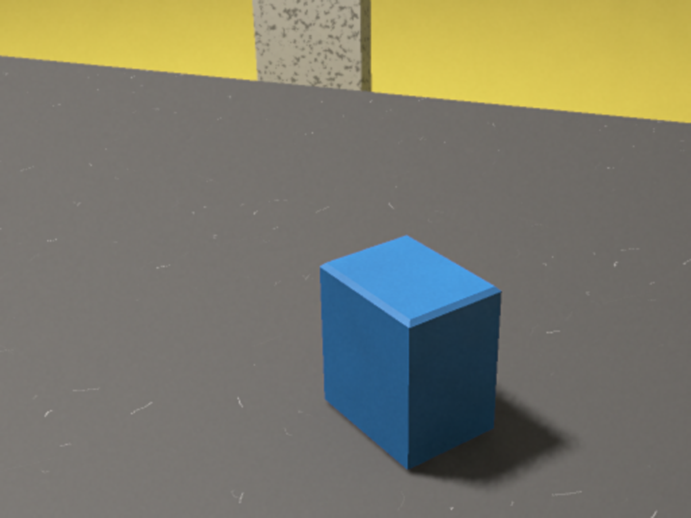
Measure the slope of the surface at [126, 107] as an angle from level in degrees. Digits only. 0
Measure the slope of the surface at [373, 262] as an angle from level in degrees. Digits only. 0
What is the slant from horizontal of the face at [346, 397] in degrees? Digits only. 90
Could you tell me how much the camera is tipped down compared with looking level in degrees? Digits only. 28
